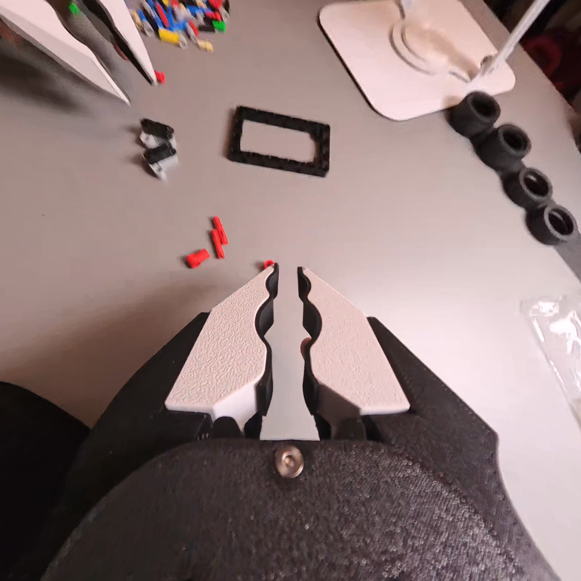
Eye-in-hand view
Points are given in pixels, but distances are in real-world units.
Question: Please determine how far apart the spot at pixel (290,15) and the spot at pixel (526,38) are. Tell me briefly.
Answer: They're about 69.6 inches apart.

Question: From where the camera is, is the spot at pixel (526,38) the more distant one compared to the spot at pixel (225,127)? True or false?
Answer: True.

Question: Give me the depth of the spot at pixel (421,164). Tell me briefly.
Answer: Roughly 9.9 inches.

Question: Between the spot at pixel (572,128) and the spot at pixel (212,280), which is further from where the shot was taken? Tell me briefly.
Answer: Farther: the spot at pixel (572,128)

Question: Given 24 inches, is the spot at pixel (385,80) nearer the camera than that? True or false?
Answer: True.

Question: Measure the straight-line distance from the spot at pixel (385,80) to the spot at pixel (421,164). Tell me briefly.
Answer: Just about 4.2 inches.

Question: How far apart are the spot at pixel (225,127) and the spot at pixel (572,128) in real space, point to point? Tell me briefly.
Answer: 17.1 inches or so.

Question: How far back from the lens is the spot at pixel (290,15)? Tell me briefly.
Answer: Estimated at 10.7 inches.

